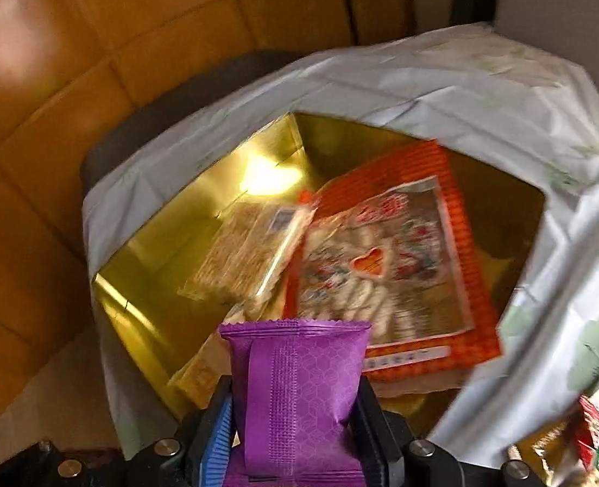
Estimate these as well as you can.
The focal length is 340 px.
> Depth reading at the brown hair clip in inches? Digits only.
not found
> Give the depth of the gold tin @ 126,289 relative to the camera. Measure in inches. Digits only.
11.5
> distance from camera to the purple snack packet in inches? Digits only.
3.8
